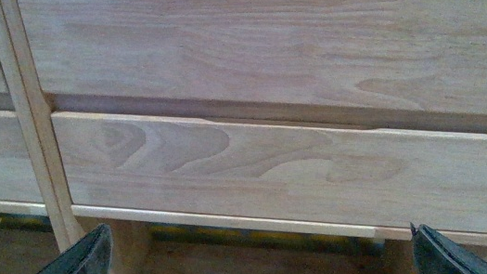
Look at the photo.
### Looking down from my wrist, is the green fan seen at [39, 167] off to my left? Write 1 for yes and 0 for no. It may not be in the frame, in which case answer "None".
None

